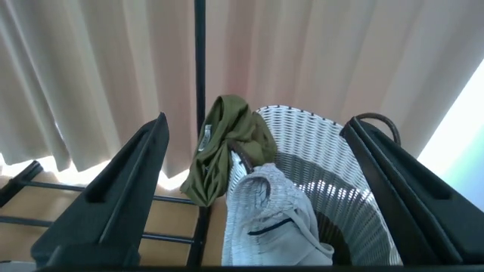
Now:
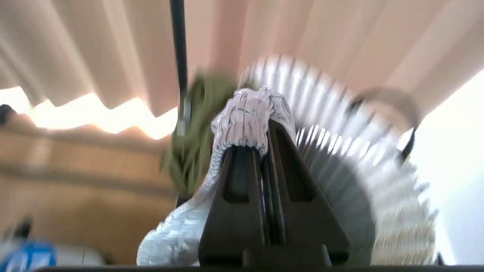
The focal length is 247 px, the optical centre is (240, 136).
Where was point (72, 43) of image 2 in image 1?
[107, 111]
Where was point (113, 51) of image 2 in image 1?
[139, 117]
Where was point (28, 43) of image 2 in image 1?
[72, 112]
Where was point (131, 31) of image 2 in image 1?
[156, 99]
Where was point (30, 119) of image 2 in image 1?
[55, 176]
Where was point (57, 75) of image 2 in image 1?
[87, 140]
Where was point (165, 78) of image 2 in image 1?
[180, 140]
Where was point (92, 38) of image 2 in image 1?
[124, 106]
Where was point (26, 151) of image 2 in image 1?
[45, 208]
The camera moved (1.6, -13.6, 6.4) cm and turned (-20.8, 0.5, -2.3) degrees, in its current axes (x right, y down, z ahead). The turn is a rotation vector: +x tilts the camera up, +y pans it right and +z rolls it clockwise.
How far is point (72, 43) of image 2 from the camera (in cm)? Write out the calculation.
Same point in image 1: (107, 111)
Lens distortion: small
Corrected for the turn = (107, 111) rotated by (20.8, -0.5, 2.3) degrees = (92, 6)
Disparity in y = 6 - 43 = -37 px
Pixels from centre = 6 - 136 = -130 px
Depth = (focal length * move down - pixels from centre * move ahead) / disparity = (247 * (-13.6) - (-130) * 6.4) / (-37) = (-3359.2 - (-832)) / (-37) = -2527.2 / (-37) = 68.3 cm
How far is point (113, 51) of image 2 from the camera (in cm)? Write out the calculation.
Same point in image 1: (139, 117)
Lens distortion: small
Corrected for the turn = (139, 117) rotated by (20.8, -0.5, 2.3) degrees = (129, 15)
Disparity in y = 15 - 51 = -36 px
Pixels from centre = 15 - 136 = -121 px
Depth = (focal length * move down - pixels from centre * move ahead) / disparity = (247 * (-13.6) - (-121) * 6.4) / (-36) = (-3359.2 - (-774.4)) / (-36) = -2584.8 / (-36) = 71.8 cm
